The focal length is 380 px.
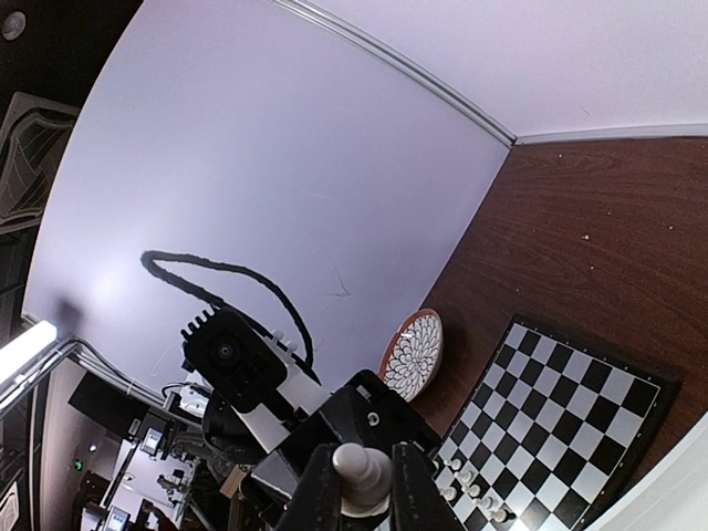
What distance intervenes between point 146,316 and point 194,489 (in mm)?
3587

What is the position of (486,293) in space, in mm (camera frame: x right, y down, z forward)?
(220, 54, 630)

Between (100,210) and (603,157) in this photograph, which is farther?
(100,210)

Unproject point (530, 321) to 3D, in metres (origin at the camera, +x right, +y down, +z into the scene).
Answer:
(0.233, 0.080, 0.474)

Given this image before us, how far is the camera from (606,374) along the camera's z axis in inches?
12.67

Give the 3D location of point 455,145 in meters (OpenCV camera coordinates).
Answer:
(0.222, -0.274, 0.831)

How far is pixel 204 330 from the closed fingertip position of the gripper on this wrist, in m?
0.115

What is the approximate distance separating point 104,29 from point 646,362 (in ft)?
8.833

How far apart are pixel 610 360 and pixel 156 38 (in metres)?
1.013

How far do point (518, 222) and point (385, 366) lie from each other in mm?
396

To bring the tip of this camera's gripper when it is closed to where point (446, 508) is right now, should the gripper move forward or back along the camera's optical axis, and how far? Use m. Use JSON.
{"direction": "back", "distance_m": 0.029}

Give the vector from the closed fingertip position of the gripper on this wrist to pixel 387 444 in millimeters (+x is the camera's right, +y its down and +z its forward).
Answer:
(12, 35, 79)

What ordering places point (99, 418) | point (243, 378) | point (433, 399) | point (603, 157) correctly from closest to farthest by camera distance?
point (243, 378) → point (603, 157) → point (433, 399) → point (99, 418)

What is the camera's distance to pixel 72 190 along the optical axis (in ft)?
2.320

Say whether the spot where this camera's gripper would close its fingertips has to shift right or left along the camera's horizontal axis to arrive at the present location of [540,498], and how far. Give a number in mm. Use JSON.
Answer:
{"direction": "right", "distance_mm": 188}

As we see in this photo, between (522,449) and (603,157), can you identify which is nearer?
(522,449)

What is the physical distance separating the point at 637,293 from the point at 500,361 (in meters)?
0.214

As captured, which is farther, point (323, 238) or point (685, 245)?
point (323, 238)

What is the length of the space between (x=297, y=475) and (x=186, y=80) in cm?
82.8

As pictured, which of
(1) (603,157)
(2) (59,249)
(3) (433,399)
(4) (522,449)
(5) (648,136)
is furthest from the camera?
(2) (59,249)

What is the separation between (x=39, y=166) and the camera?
5.767 feet

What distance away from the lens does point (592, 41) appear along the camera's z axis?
0.362m

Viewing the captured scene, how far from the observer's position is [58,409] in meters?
3.402

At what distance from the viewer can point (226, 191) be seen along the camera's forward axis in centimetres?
77.5

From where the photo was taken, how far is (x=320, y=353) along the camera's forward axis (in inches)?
35.32

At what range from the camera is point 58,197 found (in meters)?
0.703

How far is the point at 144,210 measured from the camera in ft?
2.463
